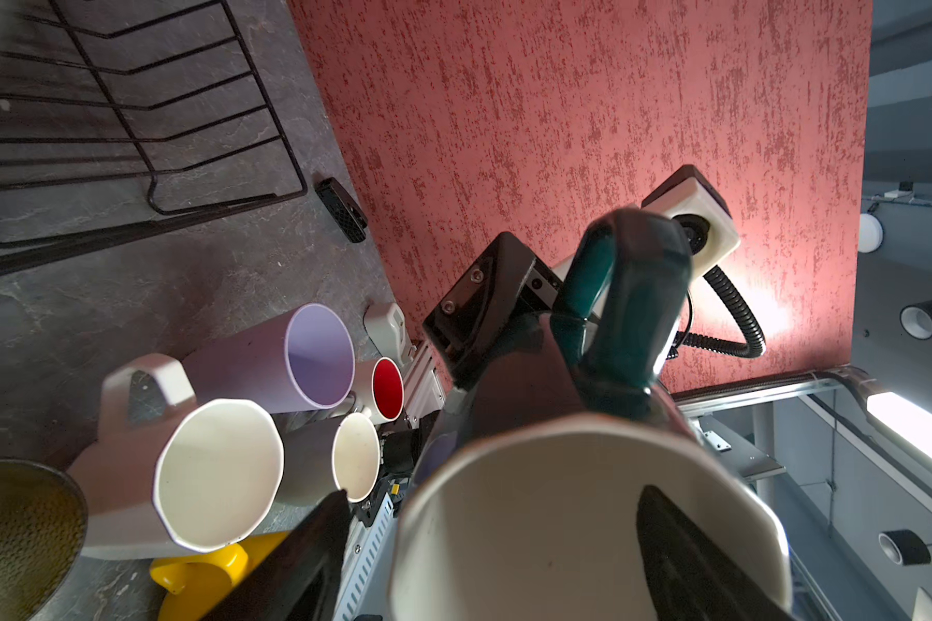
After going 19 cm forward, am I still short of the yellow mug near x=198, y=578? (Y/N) N.
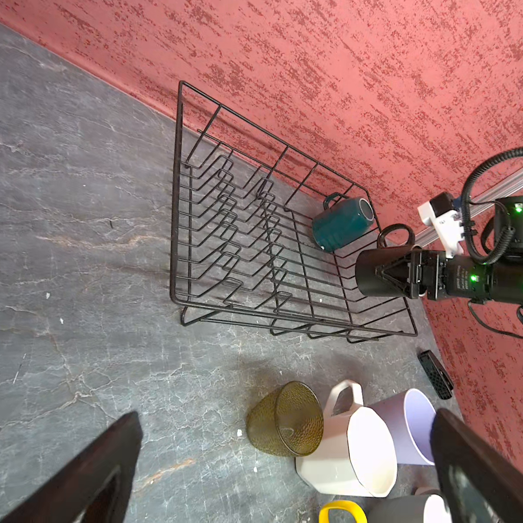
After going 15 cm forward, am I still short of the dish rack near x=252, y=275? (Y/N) Y.
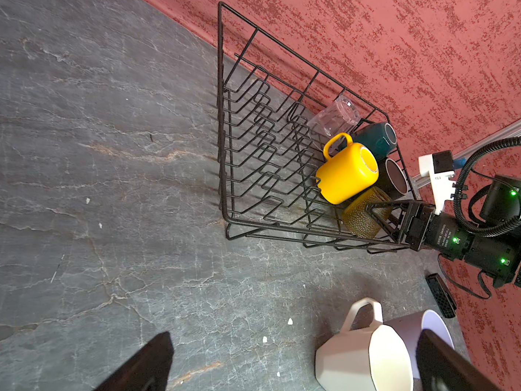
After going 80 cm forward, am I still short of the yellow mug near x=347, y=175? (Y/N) N.
